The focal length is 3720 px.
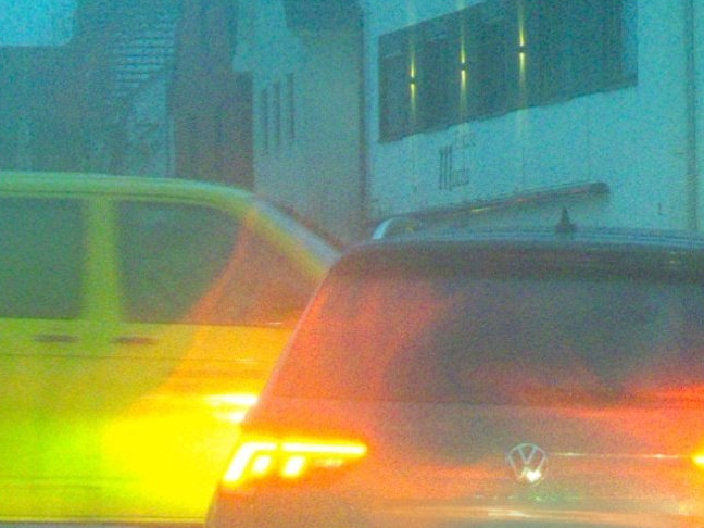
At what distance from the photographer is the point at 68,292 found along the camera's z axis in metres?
17.7

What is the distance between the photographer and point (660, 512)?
8892mm

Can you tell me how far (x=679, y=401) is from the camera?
888cm

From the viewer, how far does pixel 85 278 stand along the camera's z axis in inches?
700

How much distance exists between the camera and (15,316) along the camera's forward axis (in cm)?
1767

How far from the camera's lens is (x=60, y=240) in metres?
17.8

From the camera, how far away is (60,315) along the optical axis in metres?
17.7

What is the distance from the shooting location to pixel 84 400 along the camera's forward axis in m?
17.7

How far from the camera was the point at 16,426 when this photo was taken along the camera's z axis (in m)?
17.7
